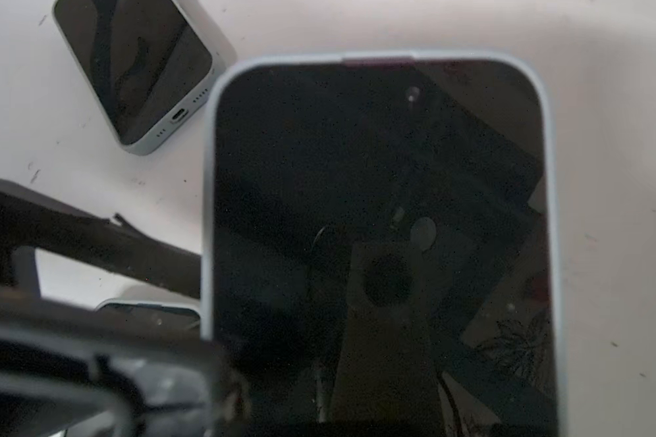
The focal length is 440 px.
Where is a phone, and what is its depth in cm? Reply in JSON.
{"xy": [149, 67], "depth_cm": 26.2}
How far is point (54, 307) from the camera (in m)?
0.062
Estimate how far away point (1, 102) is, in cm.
31.4
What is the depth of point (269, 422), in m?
0.092
